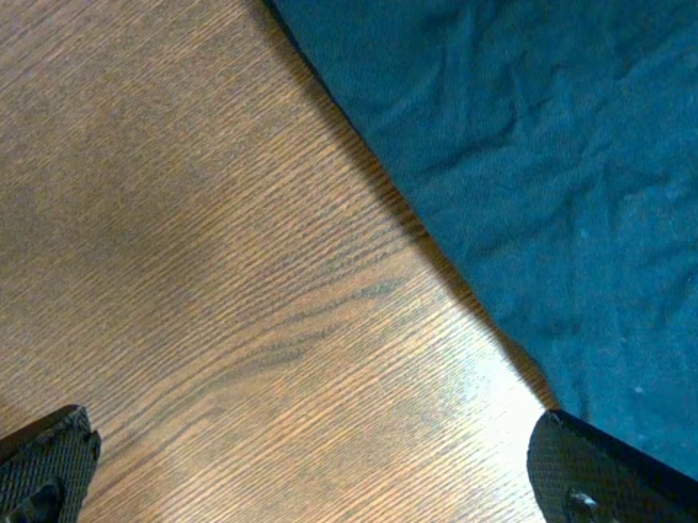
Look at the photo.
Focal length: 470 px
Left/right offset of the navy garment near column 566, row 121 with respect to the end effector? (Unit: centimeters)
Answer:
right 10.0 cm
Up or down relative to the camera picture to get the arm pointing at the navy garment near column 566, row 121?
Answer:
up
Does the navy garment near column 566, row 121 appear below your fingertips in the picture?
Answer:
no
